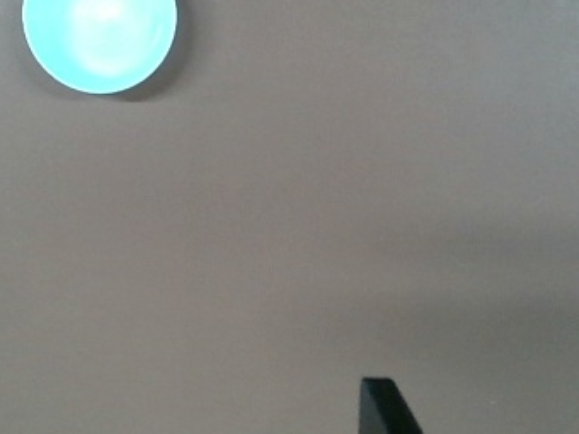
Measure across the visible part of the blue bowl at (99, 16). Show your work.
True size ~ 12.5 cm
Edges: (21, 16), (177, 16)
Size in the image = 177 - 21 = 156 px
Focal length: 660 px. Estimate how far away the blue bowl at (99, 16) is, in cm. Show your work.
Depth = focal length * true size / size in the image = 660 * 12.5 / 156 = 52.9 cm
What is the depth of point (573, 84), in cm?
54.6
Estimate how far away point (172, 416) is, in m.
0.592
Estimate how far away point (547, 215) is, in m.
0.558
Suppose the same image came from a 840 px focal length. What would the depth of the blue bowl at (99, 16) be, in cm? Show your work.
Depth = focal length * true size / size in the image = 840 * 12.5 / 156 = 67.3 cm
